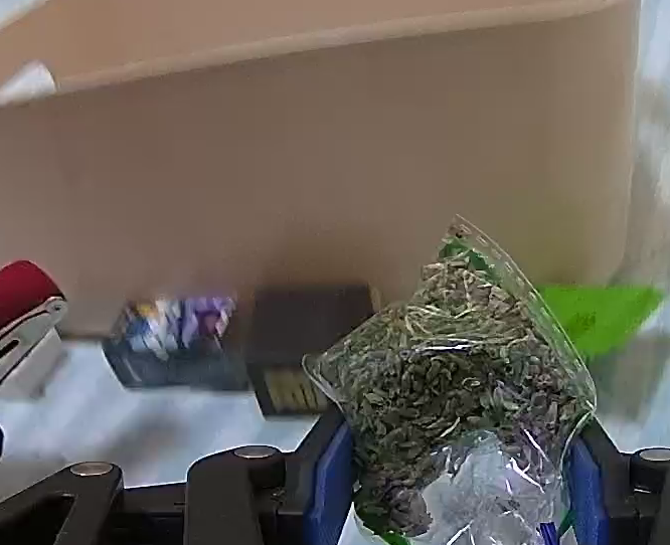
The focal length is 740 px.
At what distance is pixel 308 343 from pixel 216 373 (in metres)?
0.045

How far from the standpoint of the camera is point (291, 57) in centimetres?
20.4

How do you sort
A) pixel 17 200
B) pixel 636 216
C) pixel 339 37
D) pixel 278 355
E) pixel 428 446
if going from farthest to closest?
pixel 636 216
pixel 17 200
pixel 278 355
pixel 339 37
pixel 428 446

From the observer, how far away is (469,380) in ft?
0.408

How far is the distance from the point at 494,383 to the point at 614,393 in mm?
124

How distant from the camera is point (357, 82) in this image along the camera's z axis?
207mm

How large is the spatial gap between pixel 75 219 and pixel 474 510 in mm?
192

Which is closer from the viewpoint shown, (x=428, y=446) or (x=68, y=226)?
(x=428, y=446)

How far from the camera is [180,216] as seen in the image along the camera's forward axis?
0.249 metres

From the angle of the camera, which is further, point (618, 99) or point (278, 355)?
point (278, 355)

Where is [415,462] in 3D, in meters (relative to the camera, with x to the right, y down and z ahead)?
(0.013, 0.032, 0.124)

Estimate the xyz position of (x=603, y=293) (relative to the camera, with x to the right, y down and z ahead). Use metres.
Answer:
(0.084, 0.007, 0.226)

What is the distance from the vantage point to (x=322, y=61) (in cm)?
20.4

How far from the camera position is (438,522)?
12.1 cm

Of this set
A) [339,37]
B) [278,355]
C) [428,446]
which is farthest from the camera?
[278,355]

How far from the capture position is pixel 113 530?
85 mm

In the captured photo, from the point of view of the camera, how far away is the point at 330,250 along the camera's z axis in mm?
249

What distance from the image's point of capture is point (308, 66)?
0.673 ft

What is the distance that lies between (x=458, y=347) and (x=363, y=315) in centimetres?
11.9

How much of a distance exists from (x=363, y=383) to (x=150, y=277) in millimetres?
161

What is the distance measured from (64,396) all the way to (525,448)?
219 mm

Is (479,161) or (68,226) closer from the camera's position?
(479,161)

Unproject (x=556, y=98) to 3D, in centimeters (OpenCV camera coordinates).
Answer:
(6.2, -5.0, 20.4)
